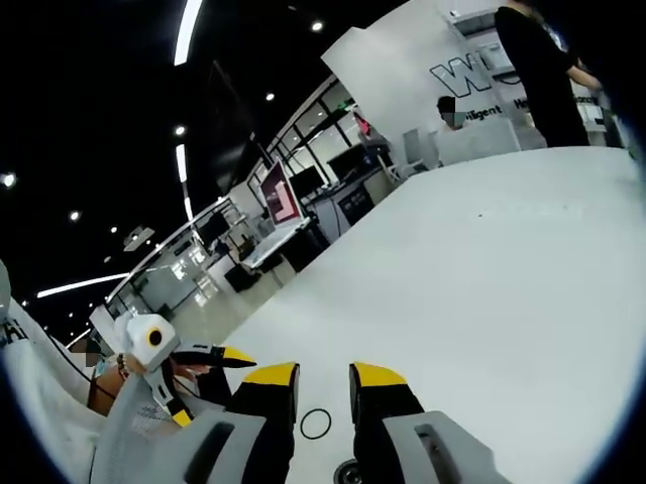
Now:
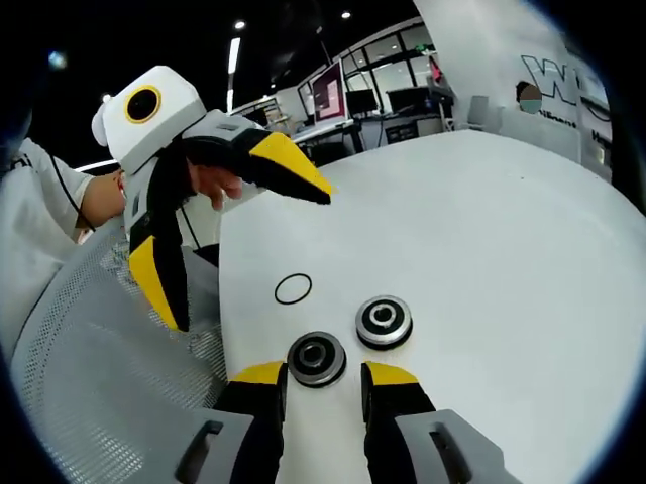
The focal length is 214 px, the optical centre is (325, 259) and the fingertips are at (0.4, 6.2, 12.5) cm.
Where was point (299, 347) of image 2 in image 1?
[341, 473]
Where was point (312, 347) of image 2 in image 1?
[351, 472]
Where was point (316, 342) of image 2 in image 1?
[353, 467]
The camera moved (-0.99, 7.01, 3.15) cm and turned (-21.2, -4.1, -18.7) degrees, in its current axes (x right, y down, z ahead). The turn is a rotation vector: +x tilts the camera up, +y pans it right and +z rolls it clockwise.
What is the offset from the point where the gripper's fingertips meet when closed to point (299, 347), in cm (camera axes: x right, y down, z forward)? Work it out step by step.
Same point in image 1: (341, 473)
Lens distortion: too large to triangulate
Estimated depth ≈ 14.8 cm
Right of the camera ≈ -1.9 cm
Down from the camera ≈ 6.5 cm
Offset = (right, down, depth) − fingertips = (-1.9, 6.5, 14.8) − (0.4, 6.2, 12.5) = (-2.3, 0.3, 2.3) cm
Would the fingertips close on that exact spot? no
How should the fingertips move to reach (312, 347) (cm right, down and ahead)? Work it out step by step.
Same point in image 1: (351, 472)
Lens distortion: too large to triangulate
Estimated depth ≈ 14.5 cm
Right of the camera ≈ -0.9 cm
Down from the camera ≈ 6.3 cm
Offset = (right, down, depth) − fingertips = (-0.9, 6.3, 14.5) − (0.4, 6.2, 12.5) = (-1.3, 0.1, 2.0) cm
Would the fingertips close on that exact spot? no
